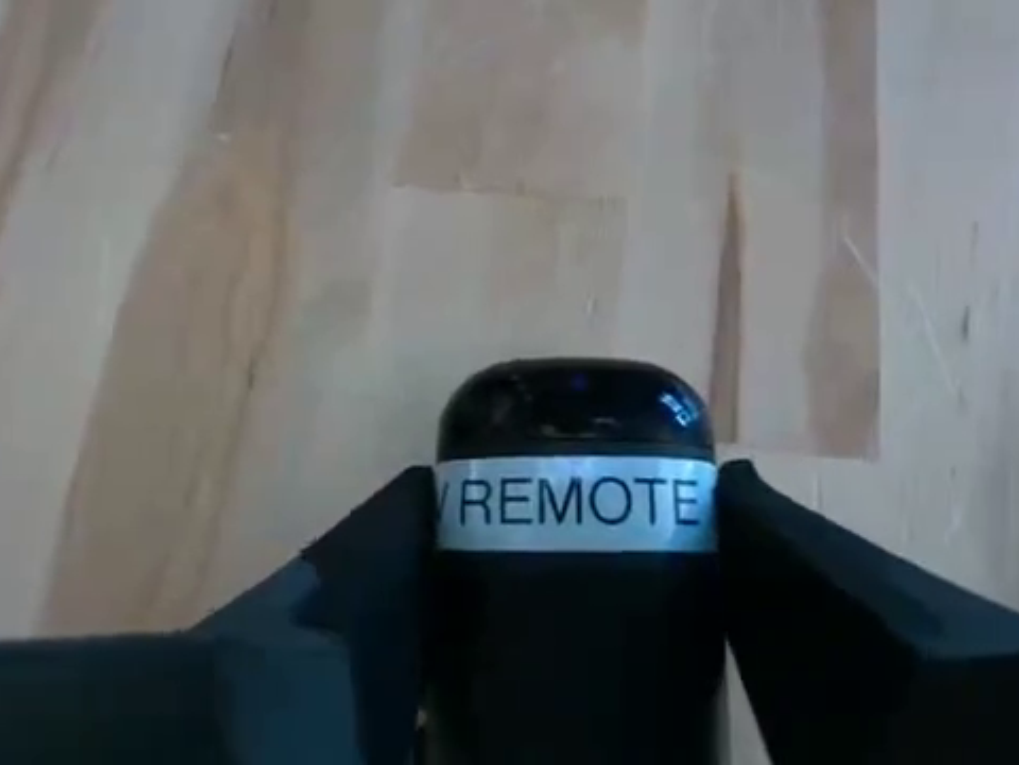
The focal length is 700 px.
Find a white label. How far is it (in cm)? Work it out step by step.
Pixel: (516, 502)
Edges: (438, 504), (712, 504)
Span in the image = 712 − 438 = 274 px
Actual span ≈ 3.5 cm
Distance from the camera = focal length × actual span ÷ span in the image = 700 × 3.5 ÷ 274 = 8.9 cm
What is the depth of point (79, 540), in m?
0.101
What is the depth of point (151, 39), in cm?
11.7
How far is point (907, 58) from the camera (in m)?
0.109
